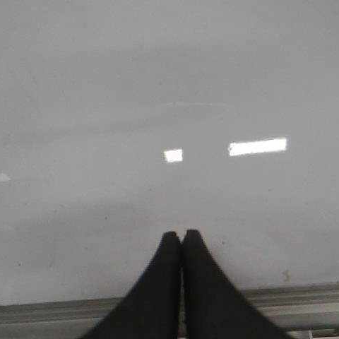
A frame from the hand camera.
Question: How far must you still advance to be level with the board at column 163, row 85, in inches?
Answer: 2.5 inches.

